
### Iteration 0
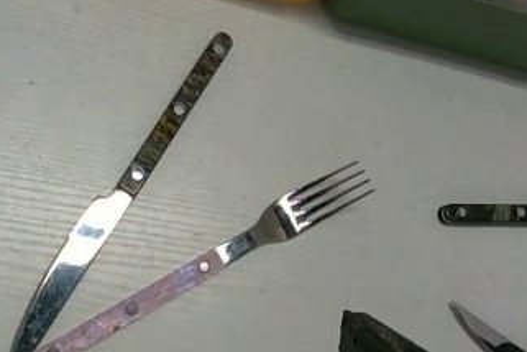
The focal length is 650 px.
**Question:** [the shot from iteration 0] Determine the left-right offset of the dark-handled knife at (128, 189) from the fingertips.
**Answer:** Something like 2.5 centimetres left.


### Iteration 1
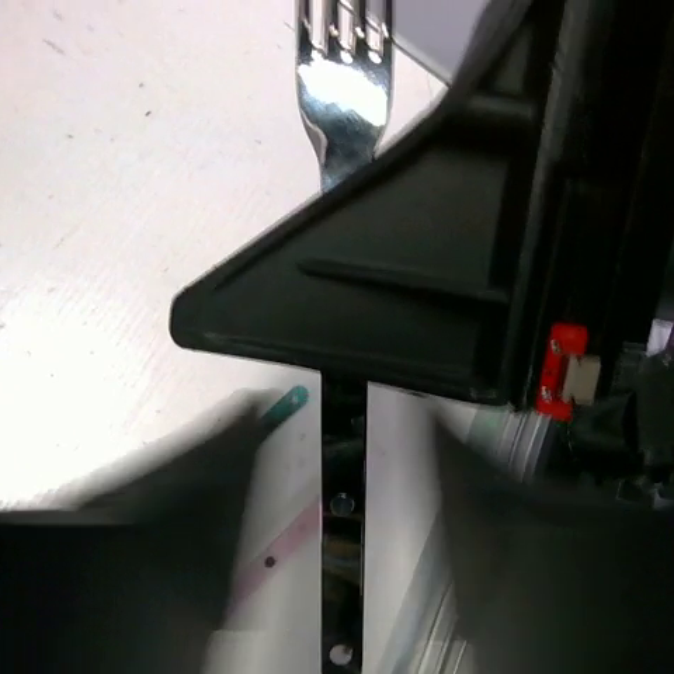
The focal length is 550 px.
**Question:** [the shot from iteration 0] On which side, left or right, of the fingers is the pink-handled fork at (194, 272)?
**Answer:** Easy: right.

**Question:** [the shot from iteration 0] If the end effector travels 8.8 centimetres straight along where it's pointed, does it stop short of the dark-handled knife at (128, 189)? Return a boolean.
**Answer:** True

